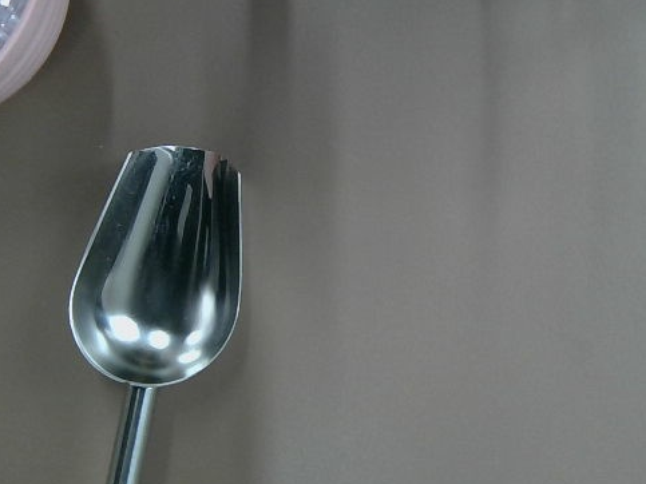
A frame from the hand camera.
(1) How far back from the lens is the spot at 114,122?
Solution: 40.4 cm
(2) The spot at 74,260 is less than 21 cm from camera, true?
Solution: no
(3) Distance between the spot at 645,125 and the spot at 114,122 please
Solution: 34.0 cm
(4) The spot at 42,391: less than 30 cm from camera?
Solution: no
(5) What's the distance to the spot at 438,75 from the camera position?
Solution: 39.6 cm
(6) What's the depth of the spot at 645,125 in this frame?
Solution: 39.1 cm
